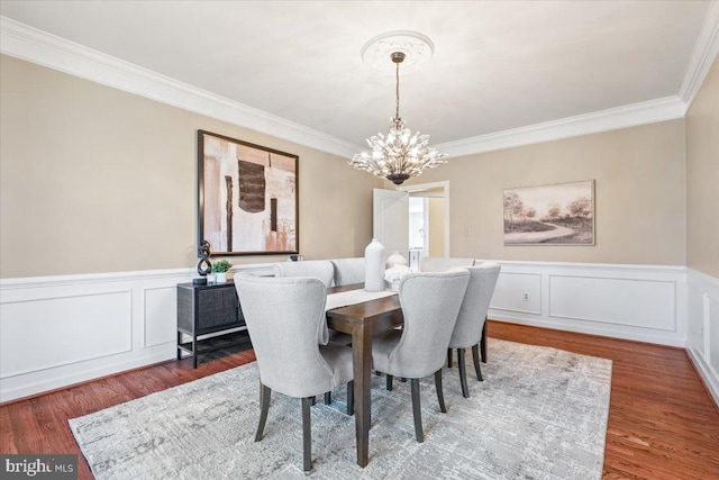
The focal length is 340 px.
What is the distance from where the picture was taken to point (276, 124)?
412cm

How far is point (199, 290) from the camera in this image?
3.02 m

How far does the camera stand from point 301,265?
284 cm

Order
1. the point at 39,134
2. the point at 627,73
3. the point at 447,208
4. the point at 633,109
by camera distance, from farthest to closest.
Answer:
the point at 447,208
the point at 633,109
the point at 627,73
the point at 39,134

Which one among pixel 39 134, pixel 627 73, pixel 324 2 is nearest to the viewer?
pixel 324 2

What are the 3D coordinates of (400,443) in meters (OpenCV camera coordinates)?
(0.23, 1.12, 1.84)

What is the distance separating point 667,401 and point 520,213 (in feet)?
8.65

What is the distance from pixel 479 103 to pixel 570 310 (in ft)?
9.01

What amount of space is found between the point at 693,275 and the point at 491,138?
2.69 meters

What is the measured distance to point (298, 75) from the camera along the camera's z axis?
9.91ft

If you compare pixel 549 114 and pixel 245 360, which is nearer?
pixel 245 360

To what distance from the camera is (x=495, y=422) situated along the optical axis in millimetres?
2070

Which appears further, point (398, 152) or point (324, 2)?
point (398, 152)

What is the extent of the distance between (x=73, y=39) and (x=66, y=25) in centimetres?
20

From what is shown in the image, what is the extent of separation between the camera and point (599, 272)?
398 cm

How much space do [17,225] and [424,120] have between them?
12.8ft

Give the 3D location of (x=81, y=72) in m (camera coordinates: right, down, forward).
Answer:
(-2.20, -1.33, 2.66)

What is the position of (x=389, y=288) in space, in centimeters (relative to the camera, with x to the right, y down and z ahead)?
(25, 40, 278)

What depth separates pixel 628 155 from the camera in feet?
12.6

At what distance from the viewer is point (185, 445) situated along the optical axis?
1825 mm

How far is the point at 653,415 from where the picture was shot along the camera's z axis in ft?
7.13

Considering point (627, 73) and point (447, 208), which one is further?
point (447, 208)

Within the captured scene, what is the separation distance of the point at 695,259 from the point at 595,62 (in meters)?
1.99
